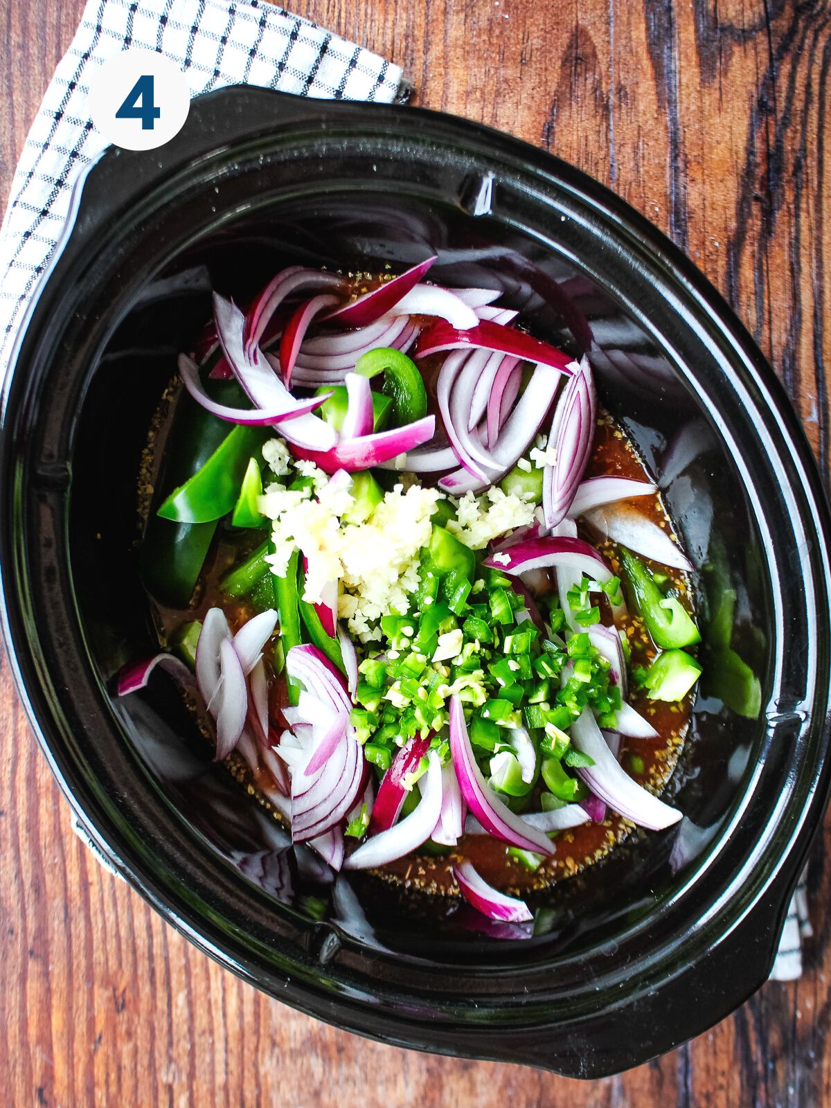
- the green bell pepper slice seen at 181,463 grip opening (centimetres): 2.4
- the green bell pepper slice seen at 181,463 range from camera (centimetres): 40.7
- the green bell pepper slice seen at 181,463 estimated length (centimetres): 8.1
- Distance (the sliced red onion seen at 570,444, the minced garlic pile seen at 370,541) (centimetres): 8.6
